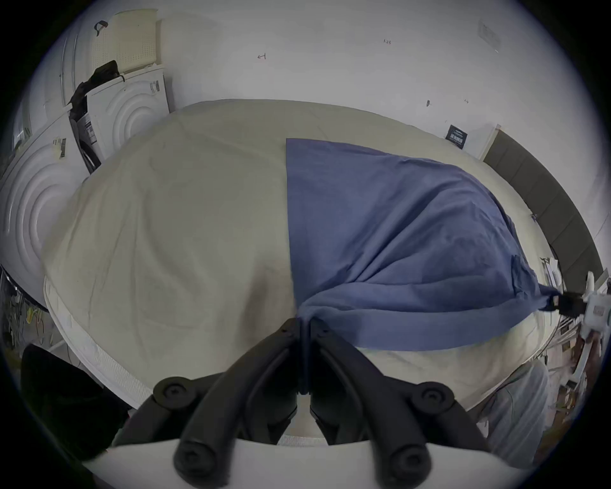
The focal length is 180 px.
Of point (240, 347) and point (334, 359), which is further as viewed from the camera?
point (240, 347)

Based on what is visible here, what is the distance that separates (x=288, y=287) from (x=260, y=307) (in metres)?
0.033

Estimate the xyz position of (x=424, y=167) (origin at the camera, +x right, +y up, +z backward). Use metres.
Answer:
(0.265, 0.173, -0.322)

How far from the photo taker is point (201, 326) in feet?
0.449

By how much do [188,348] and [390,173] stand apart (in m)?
0.379

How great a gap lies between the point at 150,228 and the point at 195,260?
10.6 cm

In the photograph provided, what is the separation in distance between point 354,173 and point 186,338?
0.321m

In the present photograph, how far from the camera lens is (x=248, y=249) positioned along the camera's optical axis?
0.619 feet

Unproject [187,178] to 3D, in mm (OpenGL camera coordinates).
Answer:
(-207, 116, -257)

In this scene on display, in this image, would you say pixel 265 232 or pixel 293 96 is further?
pixel 293 96

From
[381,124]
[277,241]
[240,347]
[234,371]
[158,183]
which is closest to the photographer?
[234,371]

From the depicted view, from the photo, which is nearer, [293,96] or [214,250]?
[214,250]

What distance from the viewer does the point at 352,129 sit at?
46.9 centimetres

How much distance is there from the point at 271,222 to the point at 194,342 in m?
0.156

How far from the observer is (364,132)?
466mm

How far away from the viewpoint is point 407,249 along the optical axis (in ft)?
0.646

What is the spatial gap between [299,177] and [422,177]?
0.783ft

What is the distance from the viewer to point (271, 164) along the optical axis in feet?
0.947

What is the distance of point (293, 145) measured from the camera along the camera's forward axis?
32.9 centimetres

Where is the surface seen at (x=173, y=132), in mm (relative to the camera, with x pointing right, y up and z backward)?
(-440, 375, -415)

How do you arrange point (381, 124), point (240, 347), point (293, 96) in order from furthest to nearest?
1. point (293, 96)
2. point (381, 124)
3. point (240, 347)

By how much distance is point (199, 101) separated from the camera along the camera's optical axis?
0.772m

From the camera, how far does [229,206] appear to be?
223 millimetres
